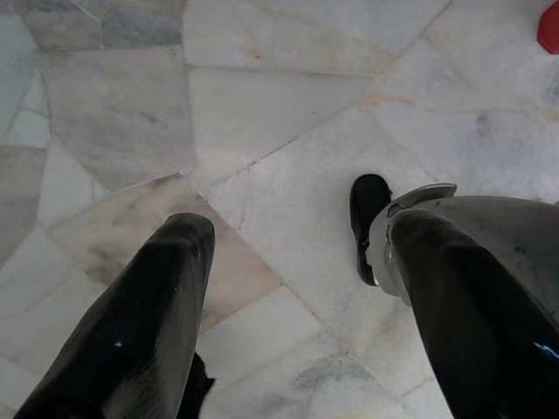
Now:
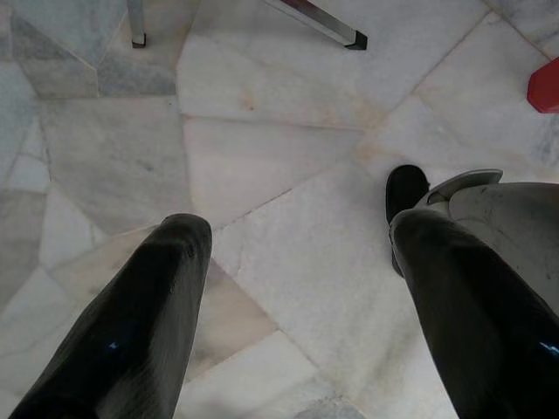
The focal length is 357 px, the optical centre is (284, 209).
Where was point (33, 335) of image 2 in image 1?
[31, 297]
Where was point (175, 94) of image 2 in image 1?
[180, 44]
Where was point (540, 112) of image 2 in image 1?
[550, 53]
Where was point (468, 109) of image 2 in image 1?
[477, 53]
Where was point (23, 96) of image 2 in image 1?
[24, 49]
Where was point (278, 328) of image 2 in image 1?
[282, 283]
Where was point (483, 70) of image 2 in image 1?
[492, 12]
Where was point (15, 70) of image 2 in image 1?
[16, 22]
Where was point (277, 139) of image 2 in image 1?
[283, 87]
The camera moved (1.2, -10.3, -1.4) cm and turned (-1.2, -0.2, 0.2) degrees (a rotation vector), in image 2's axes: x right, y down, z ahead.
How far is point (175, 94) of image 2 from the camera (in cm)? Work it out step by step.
Same point in image 1: (180, 44)
Lens distortion: small
With the camera's turn undone = (180, 44) rotated by (1.2, 0.2, -0.2) degrees = (180, 35)
Shift in y = 35 − 94 = -59 px
Pixels from centre = 35 − 209 = -174 px
Depth = (focal length × move down − pixels from centre × move ahead) / shift = (357 × (-10.3) − (-174) × (-1.4)) / (-59) = (-3677.1 − 243.6) / (-59) = -3920.7 / (-59) = 66.5 cm
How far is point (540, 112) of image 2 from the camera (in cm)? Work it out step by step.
Same point in image 1: (550, 53)
Lens distortion: small
With the camera's turn undone = (550, 53) rotated by (1.2, 0.2, -0.2) degrees = (554, 43)
Shift in y = 43 − 112 = -69 px
Pixels from centre = 43 − 209 = -166 px
Depth = (focal length × move down − pixels from centre × move ahead) / shift = (357 × (-10.3) − (-166) × (-1.4)) / (-69) = (-3677.1 − 232.4) / (-69) = -3909.5 / (-69) = 56.7 cm
